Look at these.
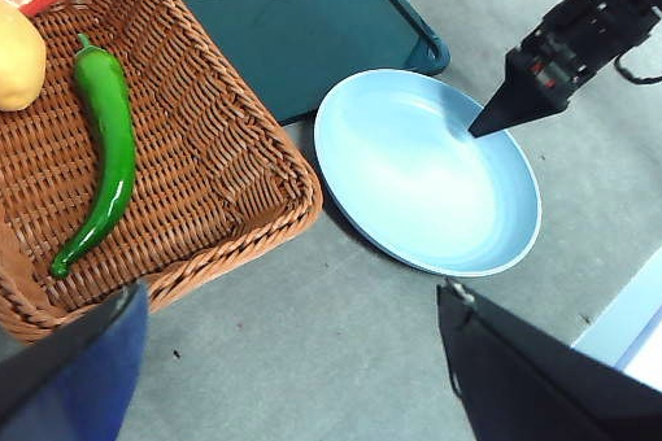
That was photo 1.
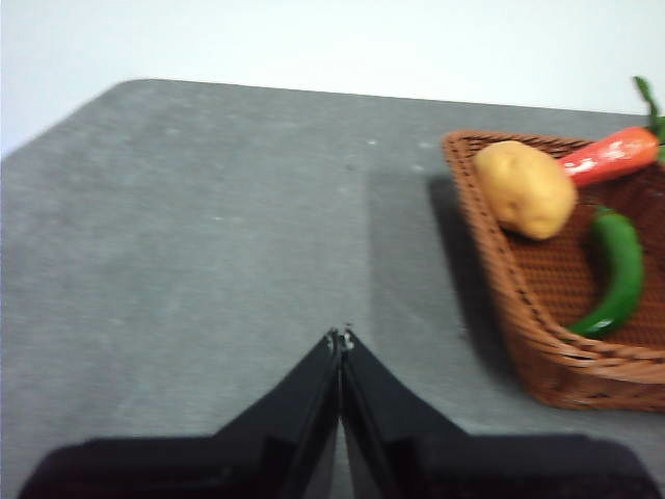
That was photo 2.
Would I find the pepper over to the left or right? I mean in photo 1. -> left
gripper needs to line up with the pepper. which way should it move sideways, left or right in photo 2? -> right
